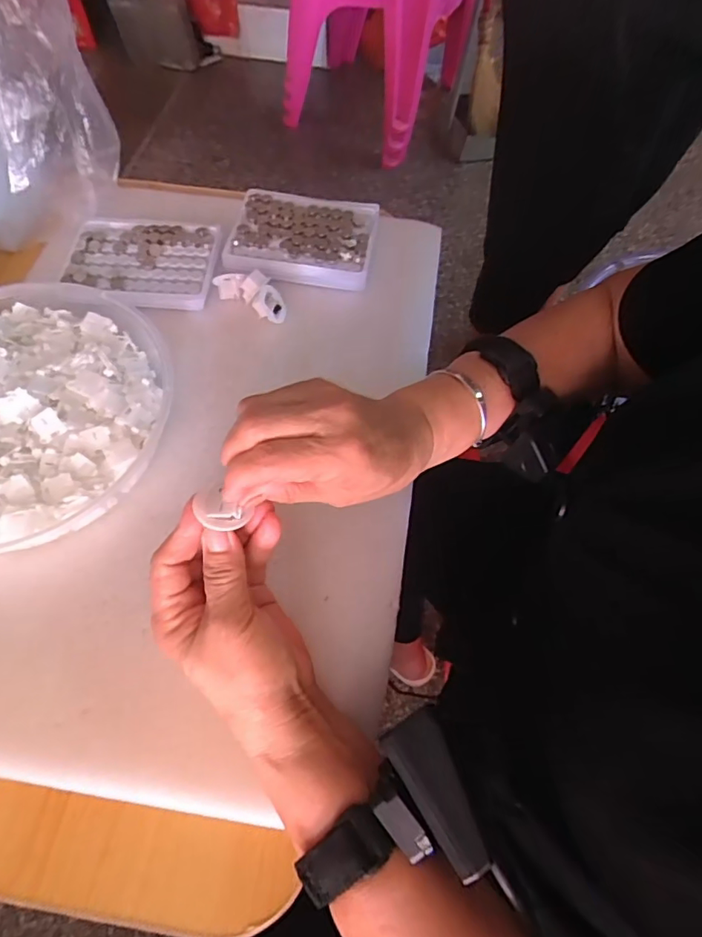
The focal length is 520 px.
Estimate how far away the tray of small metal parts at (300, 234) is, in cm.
48.2
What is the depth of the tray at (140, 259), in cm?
46.8
